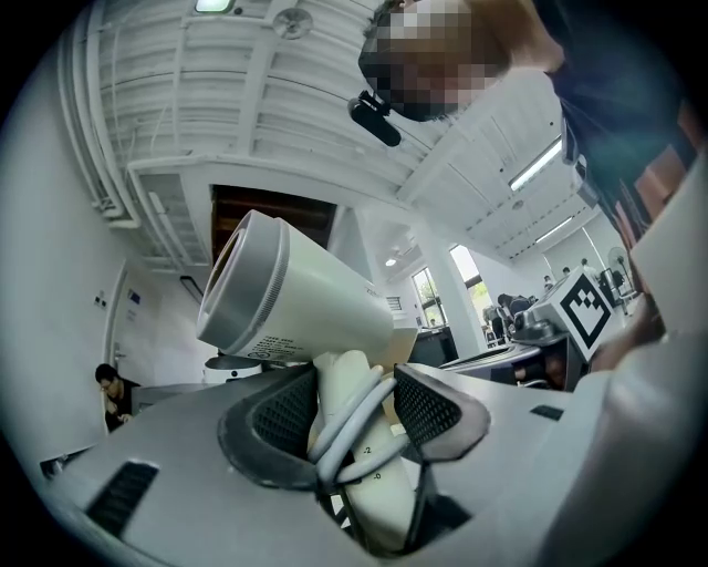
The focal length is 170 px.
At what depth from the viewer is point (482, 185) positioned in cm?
178.9

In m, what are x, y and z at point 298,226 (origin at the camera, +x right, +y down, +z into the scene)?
(-0.636, -0.636, 1.765)

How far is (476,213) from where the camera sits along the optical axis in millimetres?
2313

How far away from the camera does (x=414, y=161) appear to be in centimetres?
147.1

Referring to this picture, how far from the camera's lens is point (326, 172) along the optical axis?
4.708 feet

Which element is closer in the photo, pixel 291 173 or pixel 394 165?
pixel 291 173

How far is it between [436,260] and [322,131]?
1657 millimetres

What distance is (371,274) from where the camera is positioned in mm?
1352

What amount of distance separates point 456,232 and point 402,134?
1979 millimetres

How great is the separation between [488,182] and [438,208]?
32.43 inches

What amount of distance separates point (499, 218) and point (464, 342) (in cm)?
250.7

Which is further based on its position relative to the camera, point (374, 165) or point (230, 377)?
point (374, 165)

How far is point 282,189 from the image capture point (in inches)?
51.02

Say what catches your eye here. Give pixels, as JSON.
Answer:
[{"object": "handle", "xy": [371, 488]}, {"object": "barrel", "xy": [289, 294]}]

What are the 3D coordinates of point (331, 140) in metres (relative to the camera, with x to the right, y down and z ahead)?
(-0.201, -1.223, 1.162)

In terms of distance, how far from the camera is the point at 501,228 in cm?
275.6

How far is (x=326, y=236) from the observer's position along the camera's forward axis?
1.876 meters

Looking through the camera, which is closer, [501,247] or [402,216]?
[402,216]
